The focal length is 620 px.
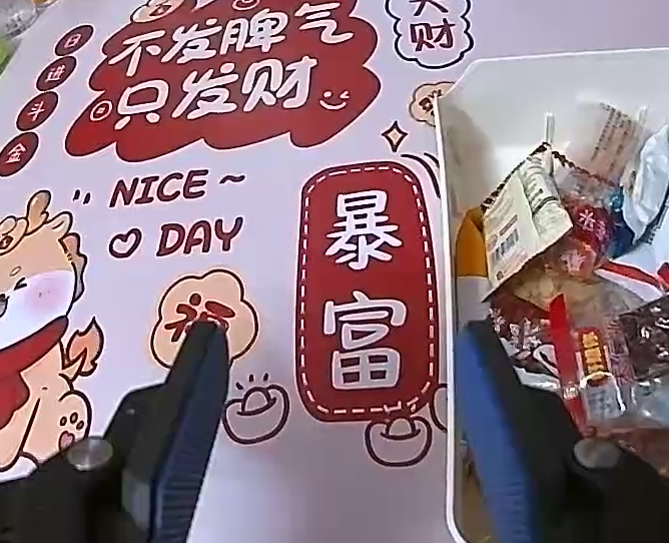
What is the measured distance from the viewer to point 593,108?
40.0cm

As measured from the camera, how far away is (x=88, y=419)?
398mm

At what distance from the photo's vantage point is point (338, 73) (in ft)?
1.796

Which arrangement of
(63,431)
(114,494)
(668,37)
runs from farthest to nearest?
(668,37), (63,431), (114,494)

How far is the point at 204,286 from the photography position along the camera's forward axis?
444mm

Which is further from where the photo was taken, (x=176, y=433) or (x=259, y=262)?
(x=259, y=262)

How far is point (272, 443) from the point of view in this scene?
1.210ft

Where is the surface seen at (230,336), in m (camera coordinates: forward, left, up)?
(0.417, 0.071, -0.045)

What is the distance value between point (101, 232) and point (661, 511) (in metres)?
0.490

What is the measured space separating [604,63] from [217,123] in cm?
33.8

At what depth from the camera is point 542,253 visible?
1.122 ft

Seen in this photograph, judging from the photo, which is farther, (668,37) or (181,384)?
(668,37)

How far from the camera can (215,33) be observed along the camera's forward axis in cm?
62.8

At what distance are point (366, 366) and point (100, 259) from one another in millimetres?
238

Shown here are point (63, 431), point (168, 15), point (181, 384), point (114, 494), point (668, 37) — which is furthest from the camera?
point (168, 15)

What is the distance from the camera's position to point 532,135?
0.437 metres

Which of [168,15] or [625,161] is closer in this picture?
[625,161]

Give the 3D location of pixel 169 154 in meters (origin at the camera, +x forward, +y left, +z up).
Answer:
(0.530, 0.149, 0.102)

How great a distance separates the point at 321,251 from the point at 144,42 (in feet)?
1.258

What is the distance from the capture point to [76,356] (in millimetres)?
429

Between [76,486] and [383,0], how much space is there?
0.620 meters

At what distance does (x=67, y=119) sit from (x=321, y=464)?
0.456m

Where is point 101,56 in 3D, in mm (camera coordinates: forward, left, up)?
(650, 276, 244)
